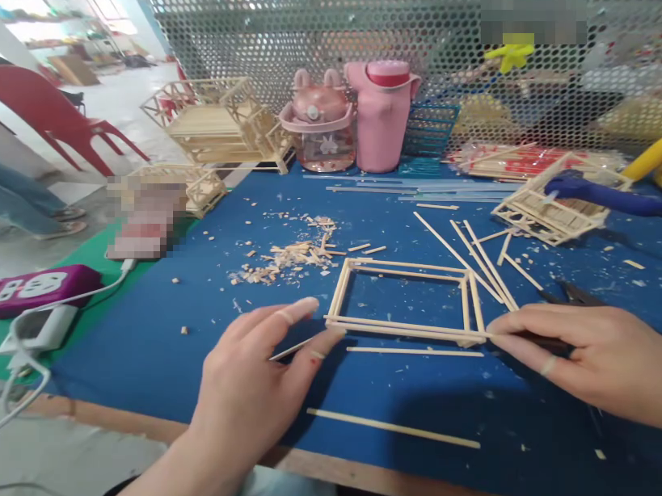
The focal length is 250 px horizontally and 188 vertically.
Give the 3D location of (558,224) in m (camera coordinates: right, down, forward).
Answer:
(0.280, -0.039, 0.292)

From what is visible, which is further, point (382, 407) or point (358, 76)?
point (358, 76)

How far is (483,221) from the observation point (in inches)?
13.75

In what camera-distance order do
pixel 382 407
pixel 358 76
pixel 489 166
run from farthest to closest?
pixel 489 166 > pixel 358 76 > pixel 382 407

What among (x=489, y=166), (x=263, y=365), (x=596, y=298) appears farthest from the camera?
(x=489, y=166)

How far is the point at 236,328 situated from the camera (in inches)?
7.69

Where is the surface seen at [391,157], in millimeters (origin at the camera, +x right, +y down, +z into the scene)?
(109, -213, 436)

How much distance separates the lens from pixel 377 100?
0.33 m

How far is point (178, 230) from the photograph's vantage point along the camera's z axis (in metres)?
0.39

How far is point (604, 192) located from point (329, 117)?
1.235 feet

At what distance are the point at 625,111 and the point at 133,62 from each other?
694.6cm

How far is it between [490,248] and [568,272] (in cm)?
9.0

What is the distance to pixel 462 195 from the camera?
39.4 cm

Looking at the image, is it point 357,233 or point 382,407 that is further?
point 357,233

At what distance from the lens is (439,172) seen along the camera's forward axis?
44.4 centimetres

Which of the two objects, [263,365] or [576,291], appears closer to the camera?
[263,365]

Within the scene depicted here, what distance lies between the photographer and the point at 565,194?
28.2 cm

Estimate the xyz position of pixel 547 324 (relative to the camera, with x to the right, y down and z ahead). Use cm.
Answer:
(14.8, 6.9, 16.7)

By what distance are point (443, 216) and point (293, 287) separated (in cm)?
25.2

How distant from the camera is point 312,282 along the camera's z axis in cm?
30.0

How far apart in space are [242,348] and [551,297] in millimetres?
305

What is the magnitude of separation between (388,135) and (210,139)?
0.34 metres

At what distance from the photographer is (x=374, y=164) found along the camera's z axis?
440 millimetres
